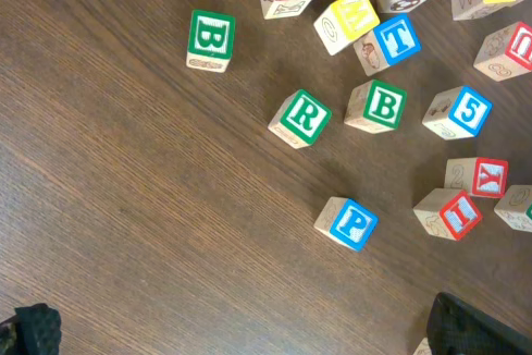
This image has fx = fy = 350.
- need width of the wooden block at (458, 110)
- ~4.2 cm
- What depth does the camera see the wooden block at (458, 110) at?
- ~27.3 cm
- The wooden block at (458, 110) is how far from the yellow block at (349, 17)?
- ~11.2 cm
